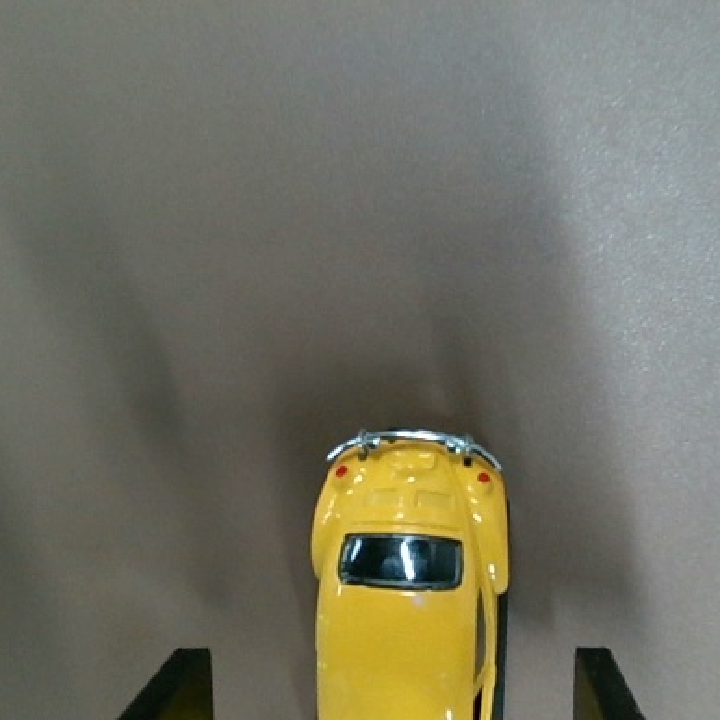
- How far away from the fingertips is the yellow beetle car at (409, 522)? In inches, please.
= 1.5
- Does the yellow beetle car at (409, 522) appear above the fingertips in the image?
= yes
